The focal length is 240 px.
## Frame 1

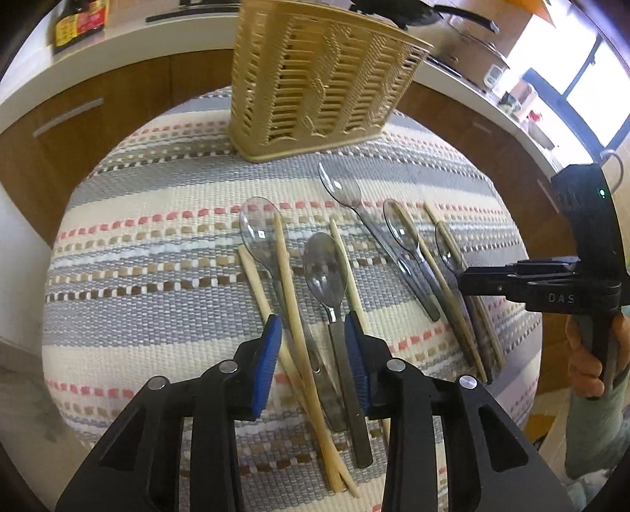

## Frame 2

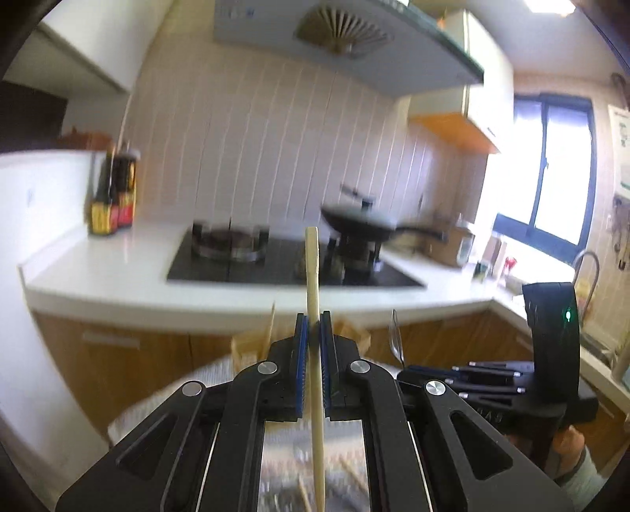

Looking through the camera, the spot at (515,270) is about 1146 mm away.
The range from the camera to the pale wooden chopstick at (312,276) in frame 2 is 146 mm.
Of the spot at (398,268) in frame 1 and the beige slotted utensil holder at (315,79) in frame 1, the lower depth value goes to the beige slotted utensil holder at (315,79) in frame 1.
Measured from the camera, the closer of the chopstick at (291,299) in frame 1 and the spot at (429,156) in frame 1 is the chopstick at (291,299) in frame 1.
